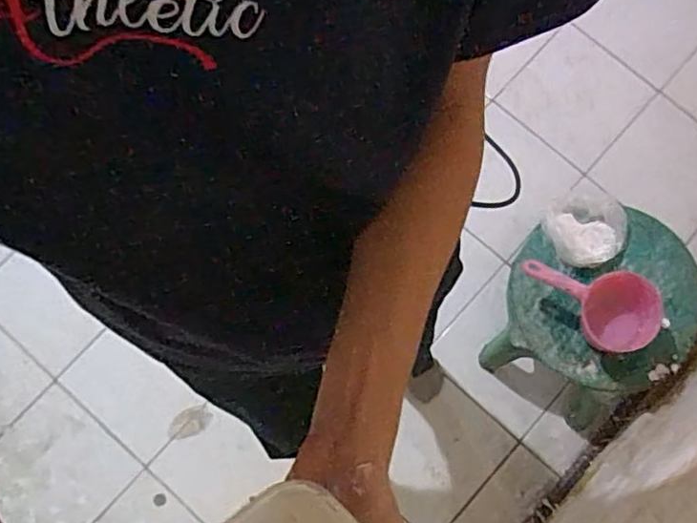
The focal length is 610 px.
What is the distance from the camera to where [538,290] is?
1.124m

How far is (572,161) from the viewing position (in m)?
1.469

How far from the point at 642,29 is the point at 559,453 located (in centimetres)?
114.9

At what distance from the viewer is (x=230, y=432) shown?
141.7 centimetres

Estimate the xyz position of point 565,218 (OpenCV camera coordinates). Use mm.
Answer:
(439, -85, 1166)

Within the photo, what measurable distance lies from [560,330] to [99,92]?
2.966ft

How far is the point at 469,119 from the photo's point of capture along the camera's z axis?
0.418 meters

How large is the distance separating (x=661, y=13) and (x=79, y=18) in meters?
1.724

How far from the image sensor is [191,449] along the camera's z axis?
1435 millimetres

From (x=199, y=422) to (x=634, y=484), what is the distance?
0.966m

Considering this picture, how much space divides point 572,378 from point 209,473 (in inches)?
33.32

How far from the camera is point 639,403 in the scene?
1.077 m

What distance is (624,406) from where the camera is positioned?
3.627ft

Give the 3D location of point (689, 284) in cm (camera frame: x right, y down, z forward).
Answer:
(65.5, 4.4, 106.0)

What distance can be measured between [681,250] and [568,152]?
0.471m

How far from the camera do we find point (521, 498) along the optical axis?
4.015 ft

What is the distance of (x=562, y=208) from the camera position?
1.172 m

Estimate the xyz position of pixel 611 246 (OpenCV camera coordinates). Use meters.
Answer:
(0.514, -0.028, 1.111)
